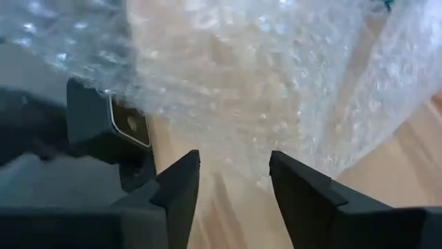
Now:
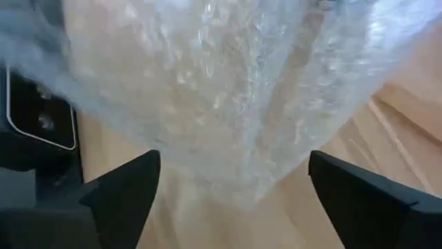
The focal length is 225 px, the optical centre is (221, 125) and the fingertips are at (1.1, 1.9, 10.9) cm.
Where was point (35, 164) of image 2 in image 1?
[123, 158]
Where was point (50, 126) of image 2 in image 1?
[134, 128]
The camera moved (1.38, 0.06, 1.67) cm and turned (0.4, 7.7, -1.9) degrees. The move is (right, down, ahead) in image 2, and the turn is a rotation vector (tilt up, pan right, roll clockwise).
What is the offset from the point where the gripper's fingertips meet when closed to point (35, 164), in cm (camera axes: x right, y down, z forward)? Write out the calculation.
In image 1: (123, 158)
Lens distortion: small
Without the rotation = (123, 158) rotated by (-0.4, -7.7, 1.9) degrees = (83, 158)
Parallax in x = 83 − 35 = 48 px
Pixels from centre = 83 − 221 = -138 px
Depth = (focal length × move right − pixels from centre × move ahead) ÷ parallax = (225 × 1.38 − (-138) × 1.67) ÷ 48 = (310.5 − (-230.46)) ÷ 48 = 540.96 ÷ 48 = 11.3 cm
Right of the camera ≈ -9.5 cm
Down from the camera ≈ 2.0 cm
Offset = (right, down, depth) − fingertips = (-9.5, 2.0, 11.3) − (1.1, 1.9, 10.9) = (-10.6, 0.1, 0.4) cm
Is that point where the fingertips would close? no
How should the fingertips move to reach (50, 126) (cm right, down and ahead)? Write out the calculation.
In image 1: (134, 128)
Lens distortion: small
Without the rotation = (134, 128) rotated by (-0.4, -7.7, 1.9) degrees = (97, 126)
Parallax in x = 97 − 50 = 47 px
Pixels from centre = 97 − 221 = -124 px
Depth = (focal length × move right − pixels from centre × move ahead) ÷ parallax = (225 × 1.38 − (-124) × 1.67) ÷ 47 = (310.5 − (-207.08)) ÷ 47 = 517.58 ÷ 47 = 11.0 cm
Right of the camera = (x − centre x) × depth ÷ focal length = (50 − 221) × 11.0 ÷ 225 = -8.4 cm
Down from the camera = (y − centre y) × depth ÷ focal length = (126 − 125) × 11.0 ÷ 225 = 0.0 cm
Offset = (right, down, depth) − fingertips = (-8.4, 0.0, 11.0) − (1.1, 1.9, 10.9) = (-9.5, -1.9, 0.1) cm
Is that point where the fingertips would close? no
